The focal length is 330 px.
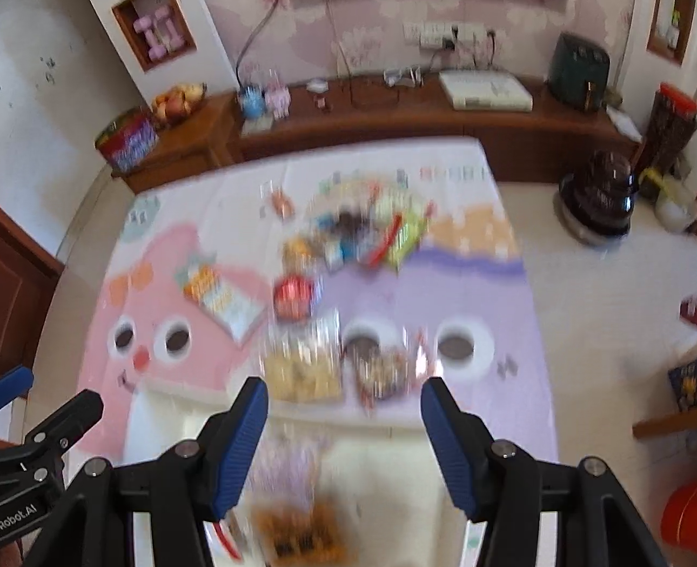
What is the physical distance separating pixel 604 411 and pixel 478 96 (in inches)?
45.81

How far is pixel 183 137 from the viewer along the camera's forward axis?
3.340 feet

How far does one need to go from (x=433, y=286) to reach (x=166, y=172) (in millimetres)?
1132

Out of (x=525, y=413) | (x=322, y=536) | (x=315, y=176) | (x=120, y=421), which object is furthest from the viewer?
(x=315, y=176)

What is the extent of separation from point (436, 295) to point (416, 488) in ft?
0.678

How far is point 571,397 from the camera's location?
2.734 ft

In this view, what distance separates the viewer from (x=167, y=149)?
1001 millimetres

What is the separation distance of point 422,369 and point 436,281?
0.343 ft

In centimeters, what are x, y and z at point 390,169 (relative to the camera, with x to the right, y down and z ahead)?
(6.4, -17.1, 47.3)

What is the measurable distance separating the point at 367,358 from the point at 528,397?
0.176 m

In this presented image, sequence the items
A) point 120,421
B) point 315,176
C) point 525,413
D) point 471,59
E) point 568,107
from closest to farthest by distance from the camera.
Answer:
point 525,413, point 120,421, point 315,176, point 568,107, point 471,59

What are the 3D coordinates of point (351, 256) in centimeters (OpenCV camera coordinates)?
(0.4, -3.2, 40.1)

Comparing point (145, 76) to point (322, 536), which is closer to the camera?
point (322, 536)

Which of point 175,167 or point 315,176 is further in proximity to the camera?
point 175,167

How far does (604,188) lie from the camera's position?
0.899m

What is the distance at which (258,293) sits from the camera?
0.402m

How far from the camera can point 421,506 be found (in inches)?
10.01

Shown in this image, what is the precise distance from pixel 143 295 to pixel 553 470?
0.526 meters

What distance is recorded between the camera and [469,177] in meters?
0.444

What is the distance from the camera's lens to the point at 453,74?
1088mm

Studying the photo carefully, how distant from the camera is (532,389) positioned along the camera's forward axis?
29.1cm

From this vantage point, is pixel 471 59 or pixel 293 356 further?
pixel 471 59

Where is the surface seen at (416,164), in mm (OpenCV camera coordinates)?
(103, -181, 471)
